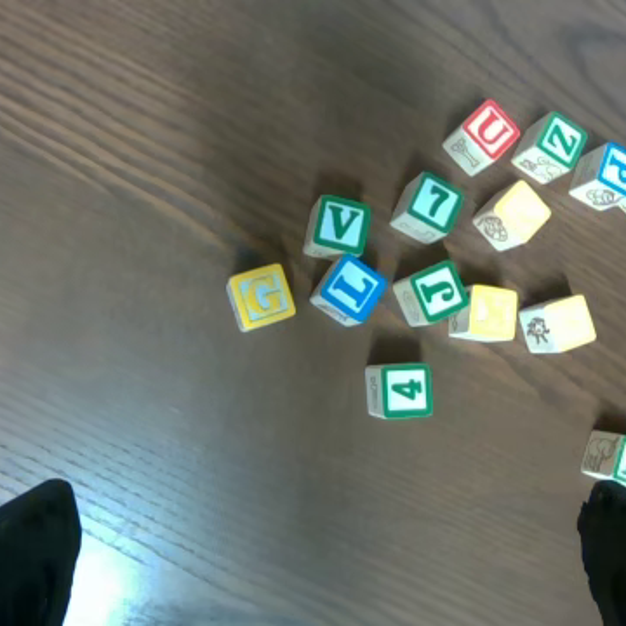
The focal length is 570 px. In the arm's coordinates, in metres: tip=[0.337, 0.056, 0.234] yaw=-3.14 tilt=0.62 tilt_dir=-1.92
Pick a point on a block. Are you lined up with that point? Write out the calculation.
Block: at (261, 301)
Spot straight below the gripper: (222, 418)
Error right in the picture ≈ 0.016 m
Error up in the picture ≈ 0.065 m
Picture right, in the arm's axes = (cos(yaw), sin(yaw)) = (cos(-3.14), sin(-3.14)) = (-1.000, -0.002)
Picture up, in the arm's axes = (-sin(yaw), cos(yaw)) = (0.002, -1.000)
Move = error right * picture right + error up * picture up = 0.016 * (-1.000, -0.002) + 0.065 * (0.002, -1.000) = (-0.016, -0.065) m
Goal = tip + move = (0.337, 0.056) + (-0.016, -0.065) = (0.321, -0.009) m
Distance to move = sqrt((-0.016)^2 + (-0.065)^2) = 0.067 m
Lined up (within 0.02 m)? 0.067 >= 0.02, so no
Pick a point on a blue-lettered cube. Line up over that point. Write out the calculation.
Blue-lettered cube: at (346, 296)
Spot straight below the gripper: (222, 418)
Error right in the picture ≈ 0.064 m
Error up in the picture ≈ 0.070 m
Picture right, in the arm's axes = (cos(yaw), sin(yaw)) = (cos(-3.14), sin(-3.14)) = (-1.000, -0.002)
Picture up, in the arm's axes = (-sin(yaw), cos(yaw)) = (0.002, -1.000)
Move = error right * picture right + error up * picture up = 0.064 * (-1.000, -0.002) + 0.070 * (0.002, -1.000) = (-0.064, -0.070) m
Goal = tip + move = (0.337, 0.056) + (-0.064, -0.070) = (0.273, -0.014) m
Distance to move = sqrt((-0.064)^2 + (-0.070)^2) = 0.095 m
Lined up already (within 0.02 m)? 0.095 >= 0.02, so no
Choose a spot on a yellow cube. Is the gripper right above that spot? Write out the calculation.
Yellow cube: at (482, 322)
Spot straight below the gripper: (222, 418)
Error right in the picture ≈ 0.149 m
Error up in the picture ≈ 0.059 m
Picture right, in the arm's axes = (cos(yaw), sin(yaw)) = (cos(-3.14), sin(-3.14)) = (-1.000, -0.002)
Picture up, in the arm's axes = (-sin(yaw), cos(yaw)) = (0.002, -1.000)
Move = error right * picture right + error up * picture up = 0.149 * (-1.000, -0.002) + 0.059 * (0.002, -1.000) = (-0.149, -0.059) m
Goal = tip + move = (0.337, 0.056) + (-0.149, -0.059) = (0.188, -0.003) m
Distance to move = sqrt((-0.149)^2 + (-0.059)^2) = 0.160 m
Lined up (within 0.02 m)? 0.160 >= 0.02, so no
